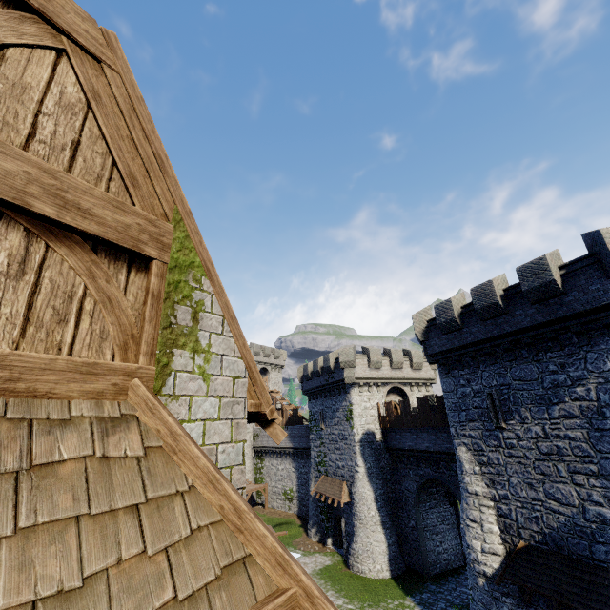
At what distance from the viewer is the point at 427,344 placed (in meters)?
19.3

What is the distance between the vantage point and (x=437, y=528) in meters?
23.6

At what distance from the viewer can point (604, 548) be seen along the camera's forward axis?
11242 millimetres

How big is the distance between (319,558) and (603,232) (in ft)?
98.4

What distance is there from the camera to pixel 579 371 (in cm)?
1245

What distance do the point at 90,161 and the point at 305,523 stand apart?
133 ft

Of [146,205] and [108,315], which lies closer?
[108,315]

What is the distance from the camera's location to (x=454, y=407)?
17656 mm

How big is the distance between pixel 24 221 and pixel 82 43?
5.50 feet

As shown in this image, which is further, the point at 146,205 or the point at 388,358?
the point at 388,358

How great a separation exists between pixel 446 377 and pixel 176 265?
19009 mm

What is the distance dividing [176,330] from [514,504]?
18338 millimetres

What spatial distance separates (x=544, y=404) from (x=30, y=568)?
17275 millimetres

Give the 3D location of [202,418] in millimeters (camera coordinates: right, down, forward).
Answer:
(-832, 925, 2477)

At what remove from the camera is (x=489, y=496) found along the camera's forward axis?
1525cm

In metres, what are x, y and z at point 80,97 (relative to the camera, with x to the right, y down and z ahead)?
(-1.79, -1.65, 2.43)

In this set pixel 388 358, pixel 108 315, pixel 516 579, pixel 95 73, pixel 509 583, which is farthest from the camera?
pixel 388 358

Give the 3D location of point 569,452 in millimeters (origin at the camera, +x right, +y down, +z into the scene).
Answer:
(10840, 6035, 12500)

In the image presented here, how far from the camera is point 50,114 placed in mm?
2215

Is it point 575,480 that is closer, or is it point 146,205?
point 146,205

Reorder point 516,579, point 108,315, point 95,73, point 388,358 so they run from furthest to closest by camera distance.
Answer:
point 388,358
point 516,579
point 95,73
point 108,315

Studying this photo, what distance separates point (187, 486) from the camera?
189 cm

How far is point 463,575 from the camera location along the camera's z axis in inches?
869
